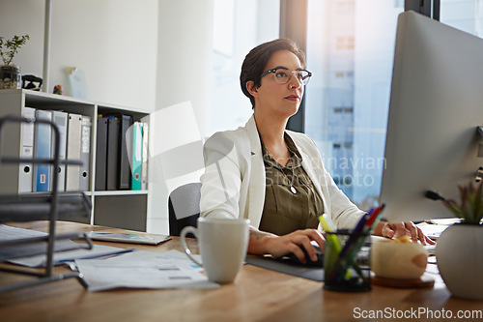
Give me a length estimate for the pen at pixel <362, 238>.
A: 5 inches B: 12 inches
A: 5 inches
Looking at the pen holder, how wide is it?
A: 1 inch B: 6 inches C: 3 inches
C: 3 inches
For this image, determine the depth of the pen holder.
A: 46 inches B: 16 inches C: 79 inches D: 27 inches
A: 46 inches
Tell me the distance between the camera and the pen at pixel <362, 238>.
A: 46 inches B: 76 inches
A: 46 inches
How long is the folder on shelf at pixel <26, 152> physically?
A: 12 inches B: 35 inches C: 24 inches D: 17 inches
A: 12 inches
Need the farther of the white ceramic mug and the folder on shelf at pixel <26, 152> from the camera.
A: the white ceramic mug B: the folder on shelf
B: the folder on shelf
